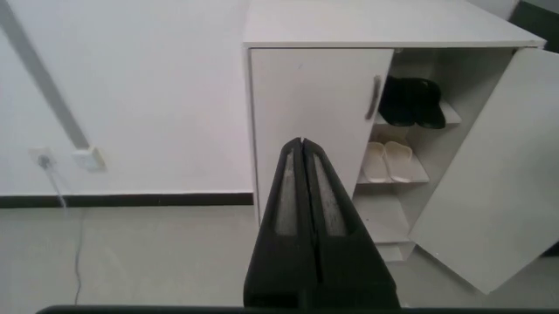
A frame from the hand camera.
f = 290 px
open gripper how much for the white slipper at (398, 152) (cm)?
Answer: 8.3 centimeters
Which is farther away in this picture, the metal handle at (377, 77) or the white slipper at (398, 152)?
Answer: the white slipper
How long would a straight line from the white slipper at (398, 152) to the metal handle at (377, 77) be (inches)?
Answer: 18.4 inches
